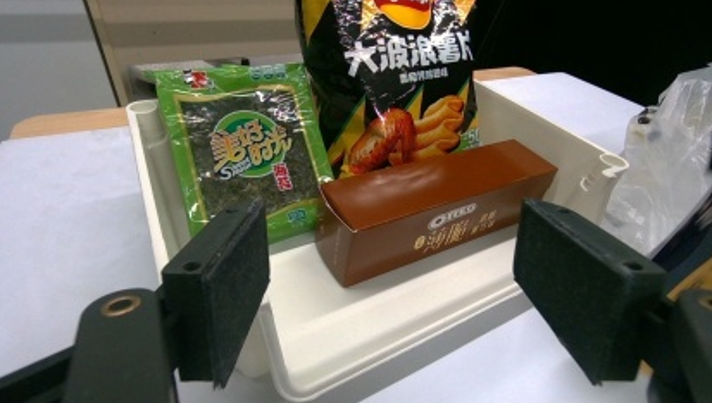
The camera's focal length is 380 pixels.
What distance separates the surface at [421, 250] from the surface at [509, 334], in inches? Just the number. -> 3.0
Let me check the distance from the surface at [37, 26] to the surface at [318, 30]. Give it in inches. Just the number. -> 48.7
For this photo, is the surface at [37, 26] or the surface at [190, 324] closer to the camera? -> surface at [190, 324]
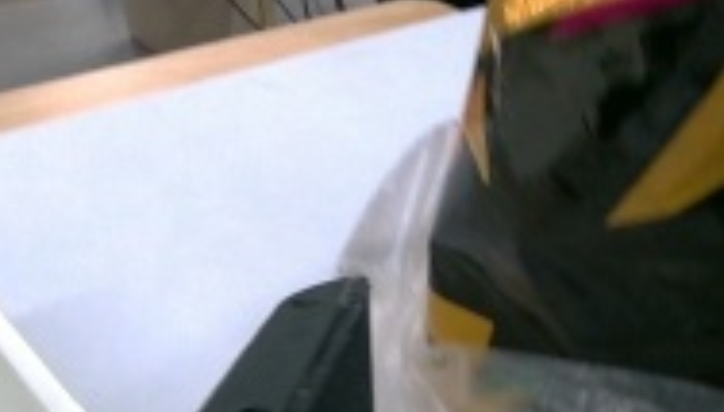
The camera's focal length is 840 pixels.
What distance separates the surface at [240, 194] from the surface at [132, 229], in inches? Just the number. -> 1.7
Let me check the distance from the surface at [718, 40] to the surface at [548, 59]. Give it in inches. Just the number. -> 0.7
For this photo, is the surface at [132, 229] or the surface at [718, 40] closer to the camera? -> surface at [718, 40]
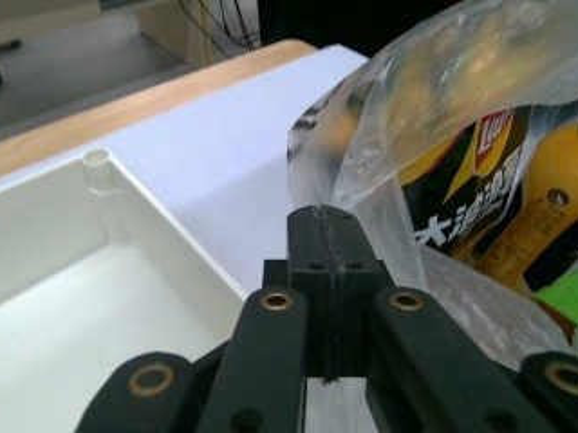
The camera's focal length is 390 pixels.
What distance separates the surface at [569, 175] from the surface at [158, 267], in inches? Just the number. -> 10.3
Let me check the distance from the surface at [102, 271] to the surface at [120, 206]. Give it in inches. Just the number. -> 2.1
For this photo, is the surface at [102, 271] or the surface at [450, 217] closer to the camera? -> surface at [450, 217]
